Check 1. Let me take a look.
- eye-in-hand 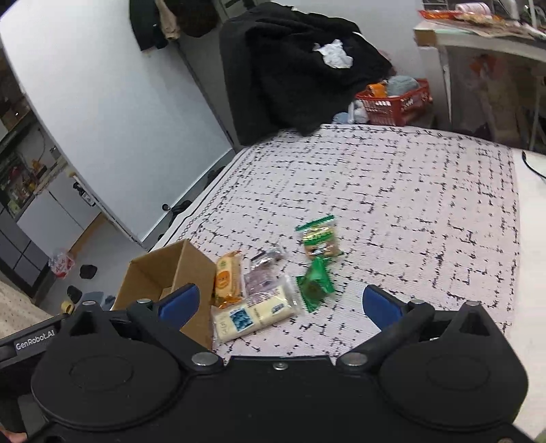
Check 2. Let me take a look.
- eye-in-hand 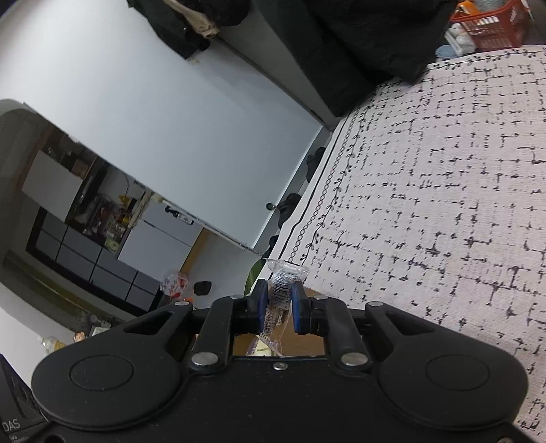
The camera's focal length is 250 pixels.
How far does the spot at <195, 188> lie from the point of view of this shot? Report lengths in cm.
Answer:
126.5
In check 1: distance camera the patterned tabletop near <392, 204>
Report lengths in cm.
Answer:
36.3
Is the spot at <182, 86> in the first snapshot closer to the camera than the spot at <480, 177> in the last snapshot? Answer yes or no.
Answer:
No
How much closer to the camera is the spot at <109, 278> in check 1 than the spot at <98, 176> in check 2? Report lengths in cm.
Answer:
82.8
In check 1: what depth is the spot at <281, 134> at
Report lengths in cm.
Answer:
65.1
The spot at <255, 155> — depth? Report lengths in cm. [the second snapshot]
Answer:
138.2
